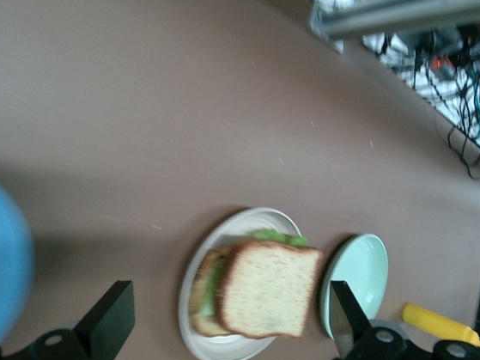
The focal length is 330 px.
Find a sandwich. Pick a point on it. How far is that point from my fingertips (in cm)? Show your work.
Where the fingertips would meet: at (232, 287), depth ≈ 16.4 cm
Sandwich: at (253, 284), depth ≈ 37.2 cm
Forward = object depth - fingertip depth = 37.2 - 16.4 = 20.8 cm
Right of the fingertips ≈ 1.0 cm
Down from the fingertips ≈ 7.6 cm
Total distance = √(forward² + right² + down²) = √(20.8² + 1.0² + 7.6²) = 22.2 cm
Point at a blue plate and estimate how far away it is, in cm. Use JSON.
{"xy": [3, 239], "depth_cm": 25.3}
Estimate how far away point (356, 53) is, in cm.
55.9
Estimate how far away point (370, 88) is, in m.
0.599
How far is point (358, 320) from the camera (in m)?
0.115
